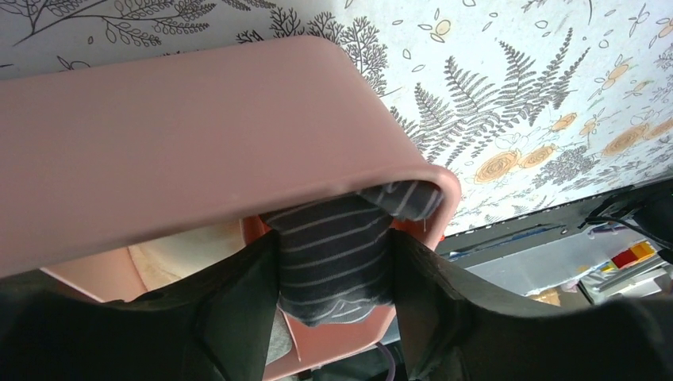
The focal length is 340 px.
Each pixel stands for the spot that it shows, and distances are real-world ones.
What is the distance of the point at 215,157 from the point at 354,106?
0.043m

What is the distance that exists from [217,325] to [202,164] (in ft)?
0.132

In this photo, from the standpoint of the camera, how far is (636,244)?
816 mm

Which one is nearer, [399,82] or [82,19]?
[82,19]

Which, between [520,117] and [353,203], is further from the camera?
[520,117]

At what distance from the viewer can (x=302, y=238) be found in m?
0.112

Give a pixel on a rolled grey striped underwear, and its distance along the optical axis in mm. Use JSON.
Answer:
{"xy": [340, 231], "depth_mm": 112}

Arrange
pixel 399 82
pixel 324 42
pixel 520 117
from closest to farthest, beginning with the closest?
pixel 324 42 < pixel 399 82 < pixel 520 117

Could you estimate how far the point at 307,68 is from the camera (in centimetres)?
11.7

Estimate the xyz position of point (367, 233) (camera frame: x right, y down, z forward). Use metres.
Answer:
(0.010, 0.013, 0.114)

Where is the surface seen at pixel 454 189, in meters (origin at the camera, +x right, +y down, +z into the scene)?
(0.034, -0.001, 0.100)

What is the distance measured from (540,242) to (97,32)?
55.7 centimetres

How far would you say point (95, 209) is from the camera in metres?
0.076

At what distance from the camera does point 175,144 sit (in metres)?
0.090

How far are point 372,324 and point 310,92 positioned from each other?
0.206 meters

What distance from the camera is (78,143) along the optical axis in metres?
0.090

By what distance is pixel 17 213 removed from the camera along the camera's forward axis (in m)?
0.075

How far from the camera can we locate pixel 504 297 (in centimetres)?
7.2
